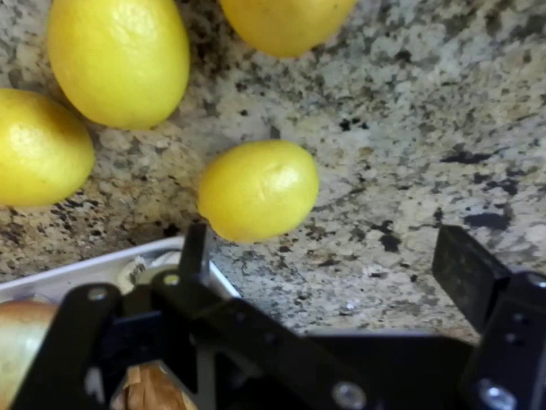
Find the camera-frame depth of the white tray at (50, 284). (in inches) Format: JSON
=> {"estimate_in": 13.0}
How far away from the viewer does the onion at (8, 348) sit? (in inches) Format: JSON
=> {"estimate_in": 11.9}
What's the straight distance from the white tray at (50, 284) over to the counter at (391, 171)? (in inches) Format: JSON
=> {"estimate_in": 10.9}
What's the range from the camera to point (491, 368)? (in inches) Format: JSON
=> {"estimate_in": 3.1}
